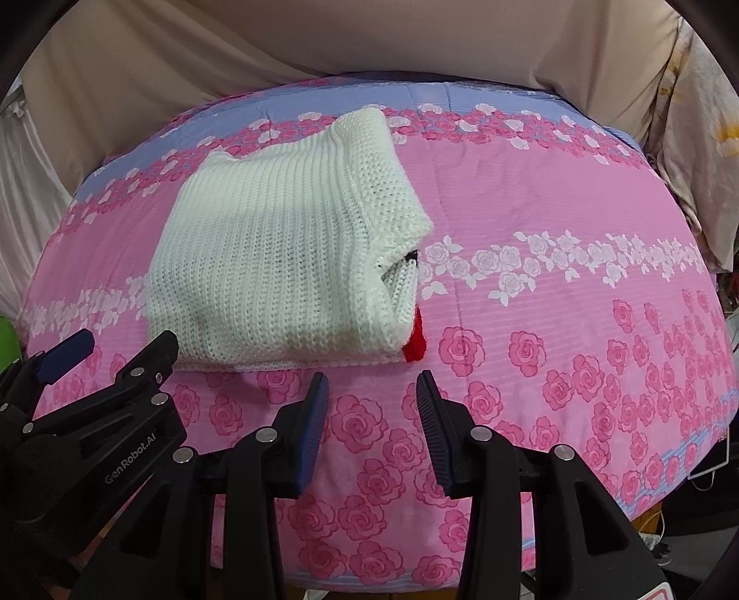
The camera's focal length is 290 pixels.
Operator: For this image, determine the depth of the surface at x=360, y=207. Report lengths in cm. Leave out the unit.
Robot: 16.8
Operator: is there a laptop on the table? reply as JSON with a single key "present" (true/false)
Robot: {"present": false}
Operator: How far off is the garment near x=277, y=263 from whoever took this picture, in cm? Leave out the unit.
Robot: 16.8
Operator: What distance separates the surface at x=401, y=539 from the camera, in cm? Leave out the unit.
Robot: 14.1
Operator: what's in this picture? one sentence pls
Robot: A white knitted item lies on a pink floral cloth, with black gripper parts in the foreground and beige fabric behind.
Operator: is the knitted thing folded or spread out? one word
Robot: Folded
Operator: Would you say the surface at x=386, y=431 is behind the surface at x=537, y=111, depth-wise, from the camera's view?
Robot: no
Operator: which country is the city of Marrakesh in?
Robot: Morocco
